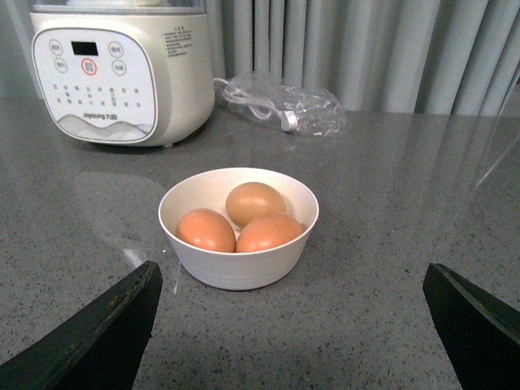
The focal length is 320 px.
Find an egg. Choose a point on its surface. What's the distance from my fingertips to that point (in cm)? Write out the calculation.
Where the fingertips would meet: at (285, 271), depth ≈ 10.0 cm
Egg: at (203, 227), depth ≈ 22.8 cm
Ahead = object depth - fingertip depth = 22.8 - 10.0 = 12.8 cm
Right of the fingertips ≈ -4.8 cm
Down from the fingertips ≈ -0.2 cm
Distance = sqrt(ahead^2 + right^2 + down^2) = sqrt(12.8^2 + (-4.8)^2 + (-0.2)^2) = 13.7 cm
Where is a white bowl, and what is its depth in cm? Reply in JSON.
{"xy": [228, 271], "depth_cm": 20.8}
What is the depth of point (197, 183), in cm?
28.1
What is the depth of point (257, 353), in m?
0.192
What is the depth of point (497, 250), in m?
0.276
